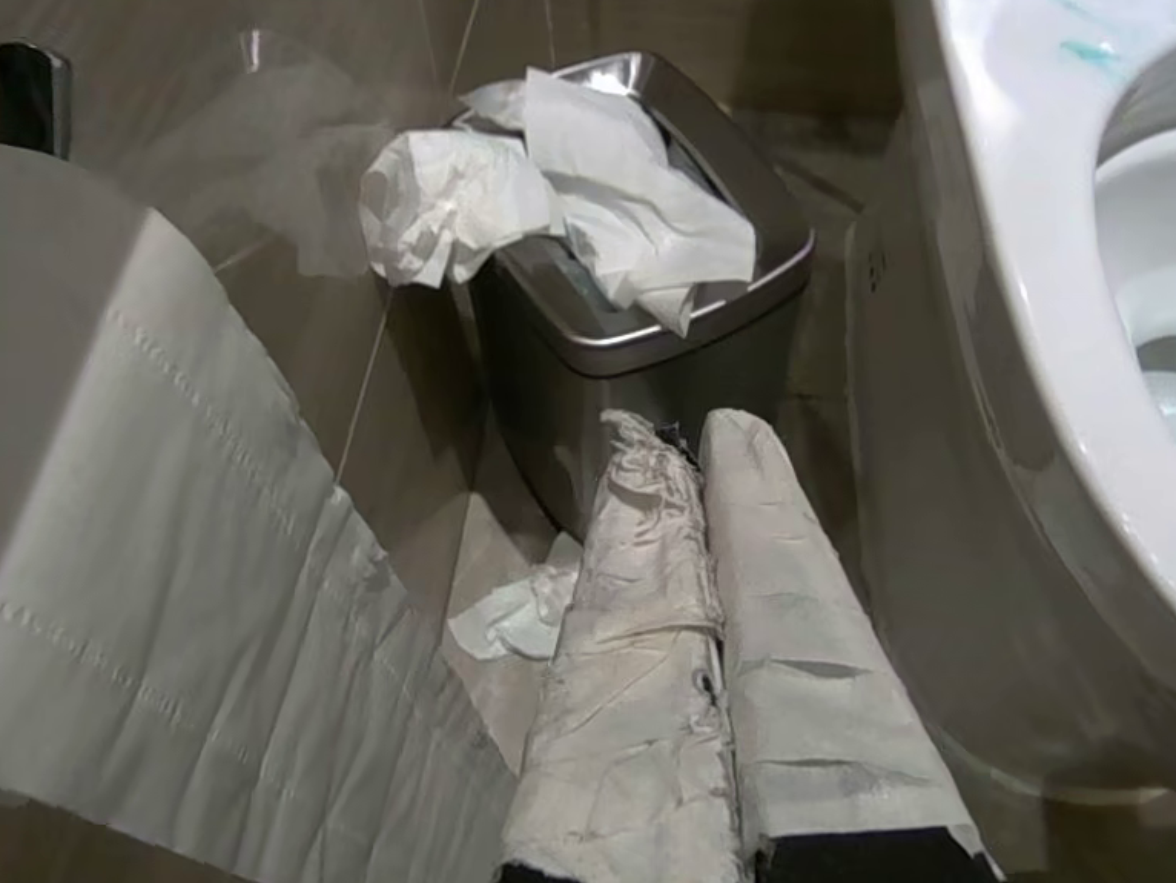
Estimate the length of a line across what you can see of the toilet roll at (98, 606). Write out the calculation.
Real size ≈ 10.2 cm
Endpoints: (39, 800), (205, 260)
Apparent size = √((205 − 39)² + (800 − 260)²) = 565 px
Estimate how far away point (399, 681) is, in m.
0.355
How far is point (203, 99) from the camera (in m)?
0.365
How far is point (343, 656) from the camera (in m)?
0.295
